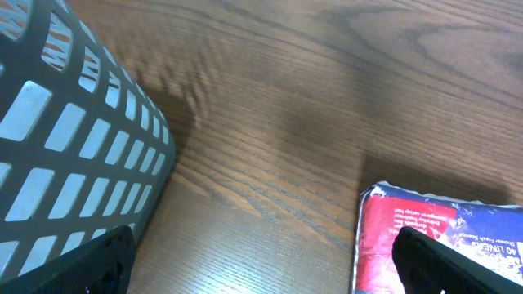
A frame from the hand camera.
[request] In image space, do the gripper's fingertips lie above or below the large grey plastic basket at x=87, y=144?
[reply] below
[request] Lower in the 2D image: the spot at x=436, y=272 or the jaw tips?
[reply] the spot at x=436, y=272
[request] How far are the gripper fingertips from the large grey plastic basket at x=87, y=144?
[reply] 11.9 cm
